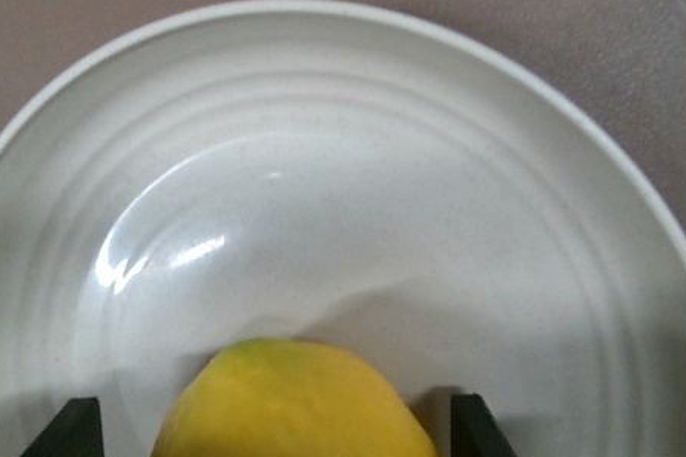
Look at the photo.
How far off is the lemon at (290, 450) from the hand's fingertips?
0.052 m
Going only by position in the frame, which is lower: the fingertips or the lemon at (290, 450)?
the lemon at (290, 450)
